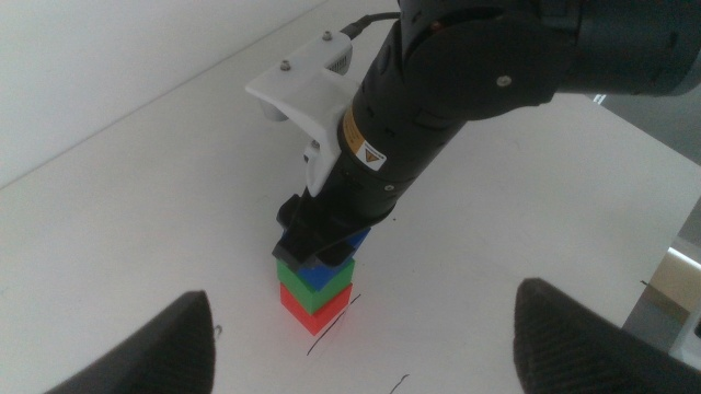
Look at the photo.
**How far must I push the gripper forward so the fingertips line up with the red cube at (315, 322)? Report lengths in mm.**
296 millimeters

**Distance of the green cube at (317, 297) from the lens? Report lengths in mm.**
427 millimeters

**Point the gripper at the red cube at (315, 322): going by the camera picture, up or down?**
down

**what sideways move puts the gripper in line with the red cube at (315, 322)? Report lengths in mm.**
left by 37 millimeters

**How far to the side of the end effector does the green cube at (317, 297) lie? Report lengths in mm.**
left by 33 millimeters

